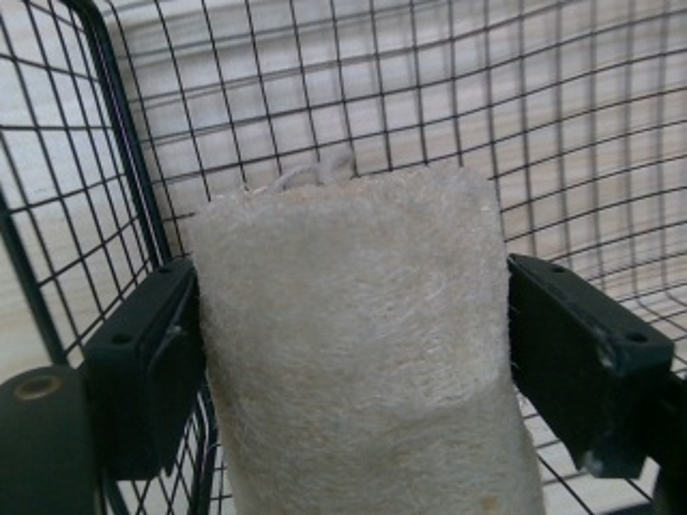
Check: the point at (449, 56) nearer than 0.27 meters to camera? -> Yes
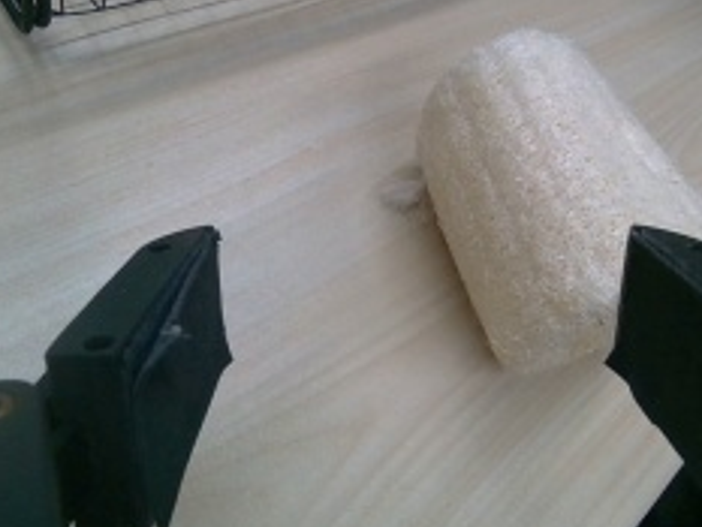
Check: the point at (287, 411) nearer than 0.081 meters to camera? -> No
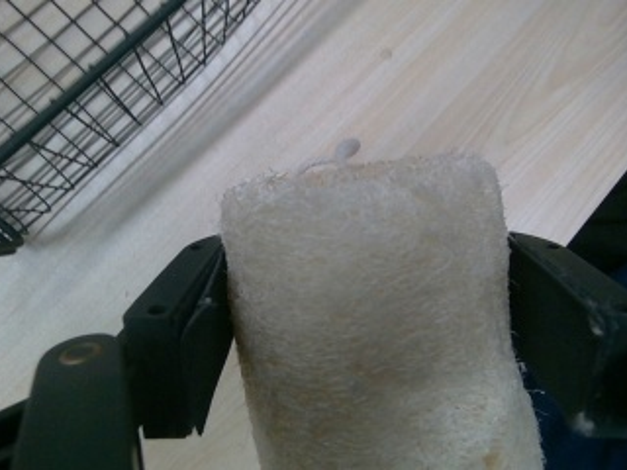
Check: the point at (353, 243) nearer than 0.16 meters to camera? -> Yes
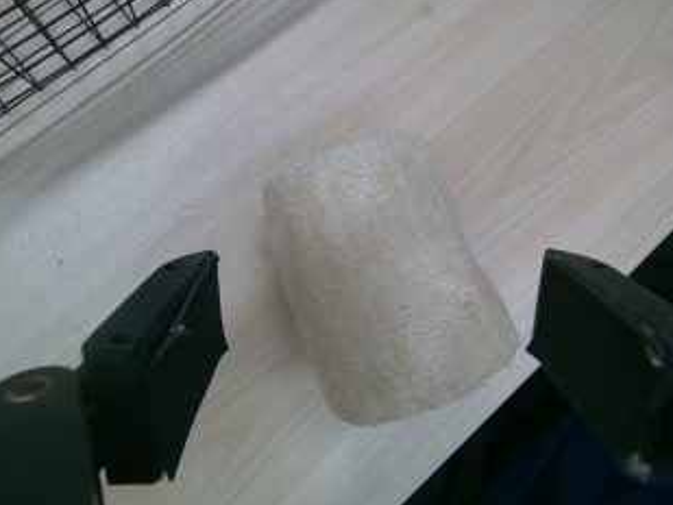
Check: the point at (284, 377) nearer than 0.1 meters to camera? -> No
